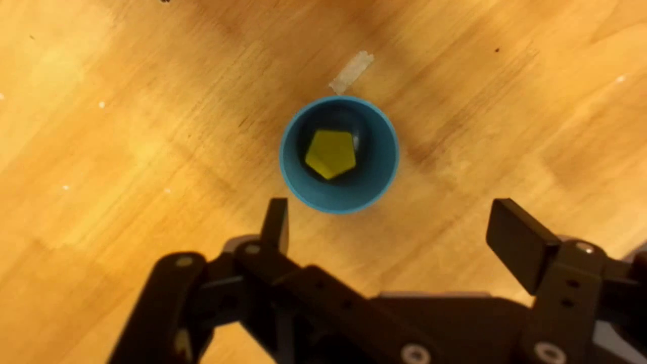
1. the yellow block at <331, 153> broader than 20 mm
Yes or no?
Yes
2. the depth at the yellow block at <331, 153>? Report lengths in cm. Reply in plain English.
The yellow block at <331, 153> lies at roughly 29.8 cm from the camera.
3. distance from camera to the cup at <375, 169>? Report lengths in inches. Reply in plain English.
The depth of the cup at <375, 169> is 10.7 in.
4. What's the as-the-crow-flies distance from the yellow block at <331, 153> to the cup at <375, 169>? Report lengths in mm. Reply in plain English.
The vector from the yellow block at <331, 153> to the cup at <375, 169> has a length of 43 mm.
